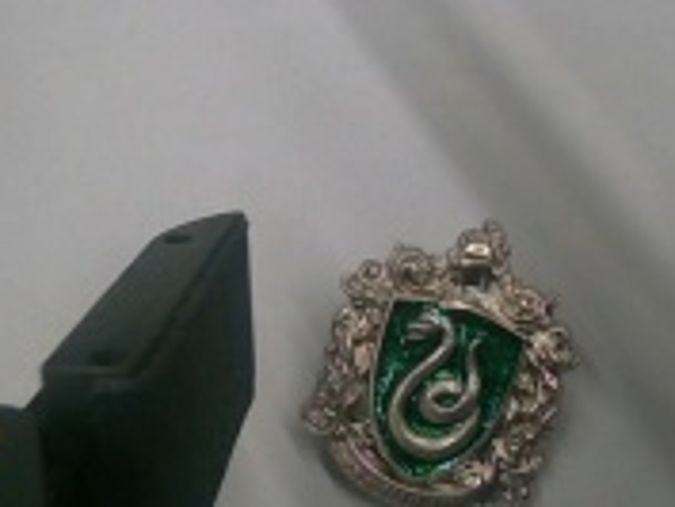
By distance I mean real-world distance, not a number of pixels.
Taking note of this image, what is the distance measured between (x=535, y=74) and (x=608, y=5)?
0.068 ft

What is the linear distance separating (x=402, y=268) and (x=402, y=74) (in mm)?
44

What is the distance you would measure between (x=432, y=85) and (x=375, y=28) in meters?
0.016

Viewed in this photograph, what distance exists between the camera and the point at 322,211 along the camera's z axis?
0.439ft

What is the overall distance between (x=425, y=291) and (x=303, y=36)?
0.196ft

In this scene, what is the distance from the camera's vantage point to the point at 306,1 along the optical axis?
152 mm

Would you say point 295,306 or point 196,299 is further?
point 295,306

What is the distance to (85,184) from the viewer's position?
0.139m

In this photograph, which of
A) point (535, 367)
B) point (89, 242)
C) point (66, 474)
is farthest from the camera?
point (89, 242)

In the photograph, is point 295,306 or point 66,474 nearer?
point 66,474

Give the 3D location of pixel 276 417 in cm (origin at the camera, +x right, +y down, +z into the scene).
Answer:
(-0.9, 2.3, 12.1)

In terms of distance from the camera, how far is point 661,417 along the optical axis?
4.59 inches

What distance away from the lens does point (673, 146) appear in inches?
5.27

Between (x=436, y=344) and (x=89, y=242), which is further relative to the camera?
(x=89, y=242)

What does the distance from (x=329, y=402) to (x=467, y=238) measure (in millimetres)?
29

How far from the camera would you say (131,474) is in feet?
0.220

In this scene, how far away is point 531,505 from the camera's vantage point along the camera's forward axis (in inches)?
4.47

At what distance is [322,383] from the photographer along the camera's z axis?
116 mm

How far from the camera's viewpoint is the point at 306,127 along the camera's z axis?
0.461 feet

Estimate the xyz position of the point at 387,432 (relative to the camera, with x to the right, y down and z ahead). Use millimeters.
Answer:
(7, 24, 112)

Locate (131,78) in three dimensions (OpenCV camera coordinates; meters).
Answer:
(-0.036, -0.031, 0.147)

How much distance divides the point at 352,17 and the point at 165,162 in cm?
4.3

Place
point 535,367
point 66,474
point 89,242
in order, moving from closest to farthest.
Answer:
point 66,474, point 535,367, point 89,242
